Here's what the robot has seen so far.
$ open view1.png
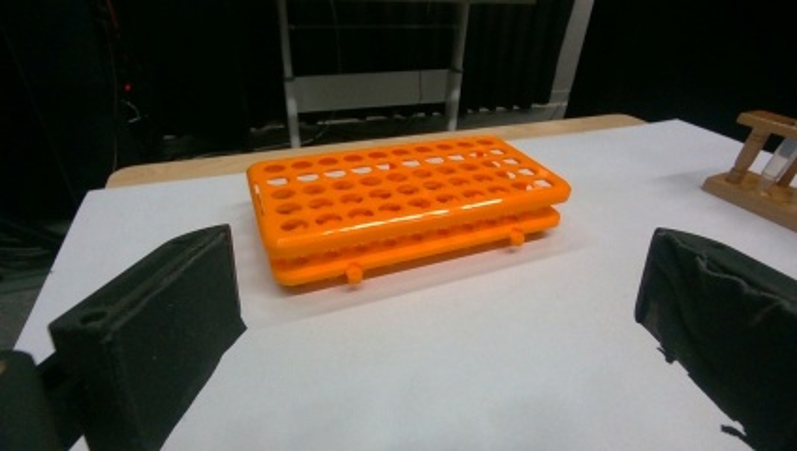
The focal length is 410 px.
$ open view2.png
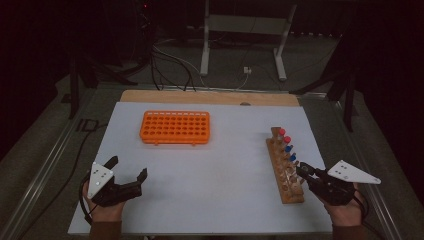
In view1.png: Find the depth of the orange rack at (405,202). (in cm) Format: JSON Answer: {"estimate_cm": 30.3}
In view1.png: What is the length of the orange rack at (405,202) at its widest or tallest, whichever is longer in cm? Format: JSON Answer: {"estimate_cm": 24.1}
